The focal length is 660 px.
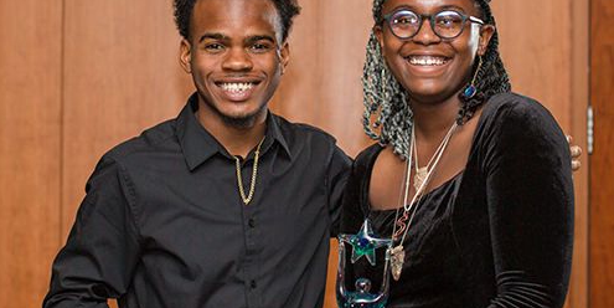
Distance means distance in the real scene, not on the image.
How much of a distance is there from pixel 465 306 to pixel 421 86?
1.44 feet

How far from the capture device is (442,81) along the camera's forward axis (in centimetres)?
131

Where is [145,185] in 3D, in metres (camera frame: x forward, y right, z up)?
(1.58, -0.38, -0.08)

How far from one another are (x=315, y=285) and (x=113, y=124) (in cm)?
134

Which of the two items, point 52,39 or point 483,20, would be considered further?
point 52,39

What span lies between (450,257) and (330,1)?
5.21ft

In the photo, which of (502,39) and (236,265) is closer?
(236,265)

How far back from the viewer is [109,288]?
1576 mm

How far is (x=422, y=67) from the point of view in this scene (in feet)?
4.32

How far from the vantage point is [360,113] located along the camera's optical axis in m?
2.57

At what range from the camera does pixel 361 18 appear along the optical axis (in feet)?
8.44

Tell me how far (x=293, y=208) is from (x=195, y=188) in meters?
0.24

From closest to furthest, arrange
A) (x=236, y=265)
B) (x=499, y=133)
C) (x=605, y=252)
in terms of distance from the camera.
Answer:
(x=499, y=133) < (x=236, y=265) < (x=605, y=252)

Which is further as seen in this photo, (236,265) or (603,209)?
(603,209)

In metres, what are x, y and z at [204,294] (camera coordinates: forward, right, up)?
(1.54, -0.24, -0.33)

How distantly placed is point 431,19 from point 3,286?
213cm

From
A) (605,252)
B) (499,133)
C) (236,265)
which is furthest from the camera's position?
(605,252)

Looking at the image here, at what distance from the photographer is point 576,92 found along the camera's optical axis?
2503 millimetres

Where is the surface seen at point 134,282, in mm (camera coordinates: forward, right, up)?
(1615, -416, -312)

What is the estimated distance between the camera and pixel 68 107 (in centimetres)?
266

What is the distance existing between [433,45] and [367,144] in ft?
4.27

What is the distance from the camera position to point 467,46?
129 cm

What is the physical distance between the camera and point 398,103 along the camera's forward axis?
1528 millimetres
